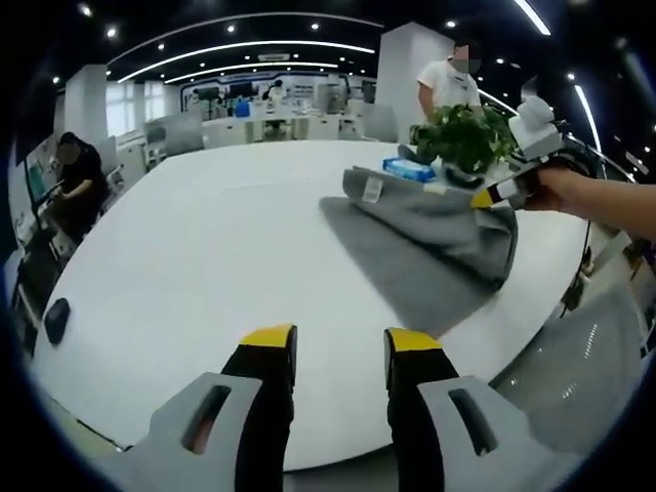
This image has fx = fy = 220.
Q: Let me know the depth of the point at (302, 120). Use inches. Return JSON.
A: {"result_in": 105.5}
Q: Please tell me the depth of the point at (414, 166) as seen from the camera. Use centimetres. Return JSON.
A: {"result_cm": 67.8}
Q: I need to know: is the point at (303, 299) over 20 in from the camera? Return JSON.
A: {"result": false}
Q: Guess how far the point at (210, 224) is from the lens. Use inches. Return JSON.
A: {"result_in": 14.6}
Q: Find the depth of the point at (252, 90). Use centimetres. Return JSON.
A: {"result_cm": 435.5}
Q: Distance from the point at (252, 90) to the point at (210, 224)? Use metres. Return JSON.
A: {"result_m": 5.777}
